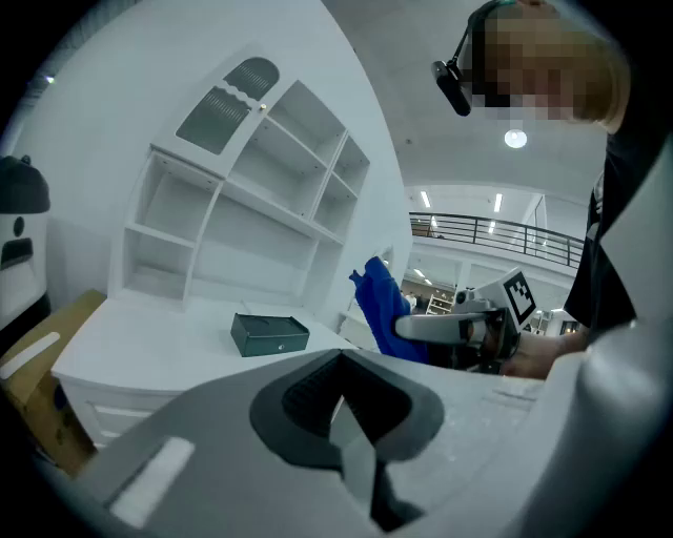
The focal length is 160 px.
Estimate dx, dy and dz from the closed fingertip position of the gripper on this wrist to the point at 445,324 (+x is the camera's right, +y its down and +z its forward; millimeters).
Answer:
(95, -2, 22)

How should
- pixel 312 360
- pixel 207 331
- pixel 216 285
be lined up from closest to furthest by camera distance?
pixel 312 360 → pixel 207 331 → pixel 216 285

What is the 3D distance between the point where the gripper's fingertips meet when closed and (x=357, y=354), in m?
0.013

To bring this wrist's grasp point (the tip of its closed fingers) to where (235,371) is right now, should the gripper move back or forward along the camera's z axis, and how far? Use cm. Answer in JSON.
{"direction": "forward", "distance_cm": 21.0}

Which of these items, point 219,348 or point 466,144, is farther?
point 466,144

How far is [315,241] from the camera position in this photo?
113.1cm

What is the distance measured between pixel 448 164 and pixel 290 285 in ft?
17.328

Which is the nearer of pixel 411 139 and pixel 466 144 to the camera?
pixel 466 144

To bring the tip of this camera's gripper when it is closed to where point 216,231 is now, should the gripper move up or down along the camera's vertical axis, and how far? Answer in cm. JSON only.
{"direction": "up", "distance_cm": 24.9}

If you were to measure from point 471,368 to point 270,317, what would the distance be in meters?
0.623

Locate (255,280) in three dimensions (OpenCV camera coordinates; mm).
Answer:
(-491, 54, 872)

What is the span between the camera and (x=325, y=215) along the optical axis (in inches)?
43.55

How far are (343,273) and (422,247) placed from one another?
348.1 cm

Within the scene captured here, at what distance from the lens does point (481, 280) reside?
10.613 ft

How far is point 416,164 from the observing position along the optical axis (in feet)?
13.022

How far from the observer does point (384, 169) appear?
5.045 ft

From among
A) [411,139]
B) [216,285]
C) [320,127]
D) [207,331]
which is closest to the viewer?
[207,331]

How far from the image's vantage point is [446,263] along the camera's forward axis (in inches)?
160.37

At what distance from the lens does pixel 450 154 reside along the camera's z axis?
11.156 ft

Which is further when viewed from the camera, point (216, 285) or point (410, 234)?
point (410, 234)

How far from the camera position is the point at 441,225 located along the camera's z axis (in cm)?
394.4

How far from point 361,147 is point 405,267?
207.7 centimetres

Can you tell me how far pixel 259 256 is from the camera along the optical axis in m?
0.863

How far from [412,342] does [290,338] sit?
0.472 m

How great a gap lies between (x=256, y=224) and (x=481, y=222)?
514.6 cm

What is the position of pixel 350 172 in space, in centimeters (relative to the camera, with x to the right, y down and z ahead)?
(8.9, -72.5, 106.2)

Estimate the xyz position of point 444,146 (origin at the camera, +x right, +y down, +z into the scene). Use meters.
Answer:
(3.093, -3.650, 3.434)
